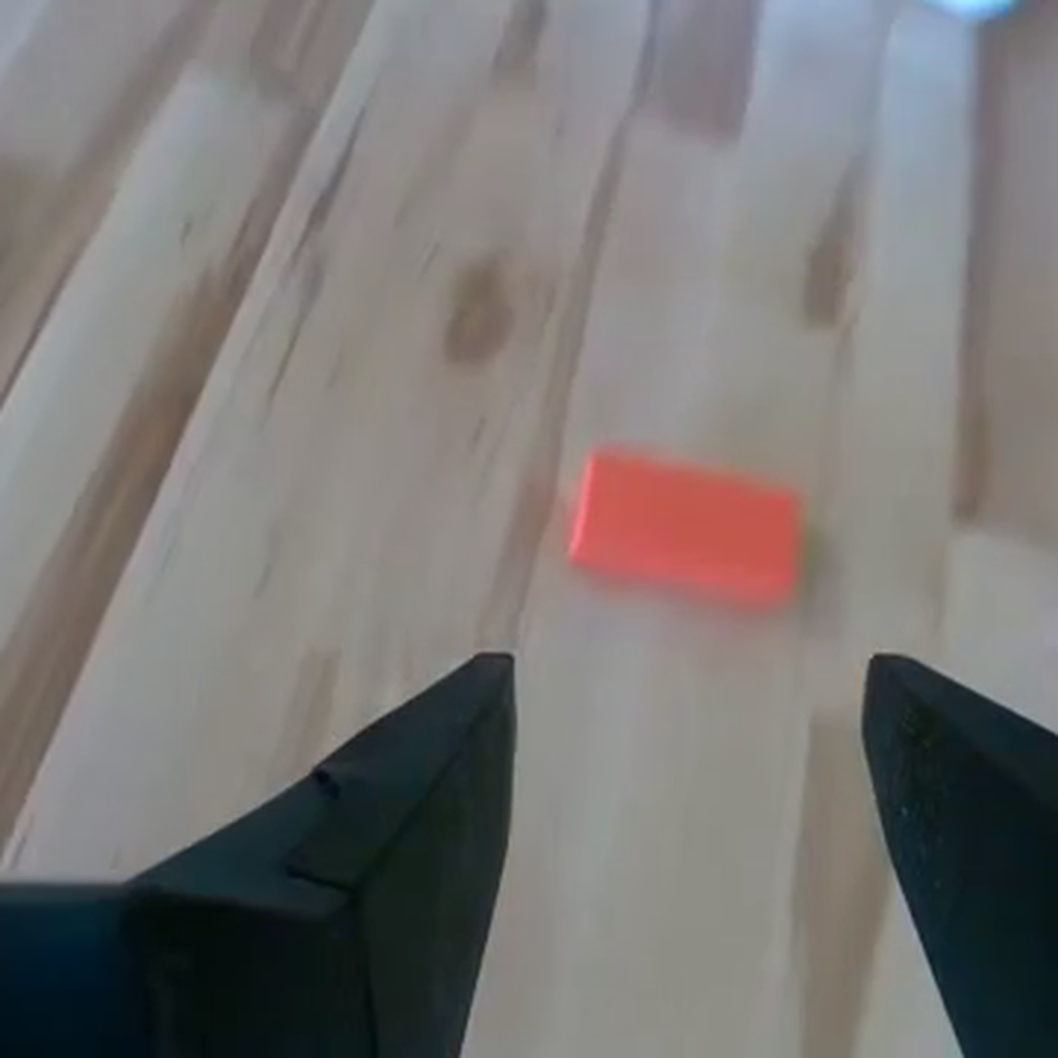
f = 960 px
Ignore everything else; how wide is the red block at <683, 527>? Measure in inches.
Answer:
Around 1.4 inches
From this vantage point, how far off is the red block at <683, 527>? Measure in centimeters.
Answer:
Around 25.8 centimeters
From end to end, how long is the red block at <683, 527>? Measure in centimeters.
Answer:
Around 6.5 centimeters
